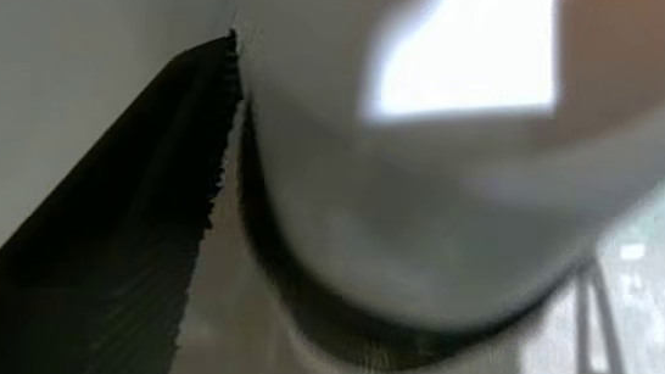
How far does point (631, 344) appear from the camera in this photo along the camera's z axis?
0.294 m

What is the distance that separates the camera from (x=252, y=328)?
29.8 centimetres

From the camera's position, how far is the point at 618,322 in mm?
296

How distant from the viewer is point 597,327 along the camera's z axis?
0.972 feet

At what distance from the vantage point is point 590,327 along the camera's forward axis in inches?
11.67

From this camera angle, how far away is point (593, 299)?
29.9 centimetres

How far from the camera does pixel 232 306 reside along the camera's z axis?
0.301m
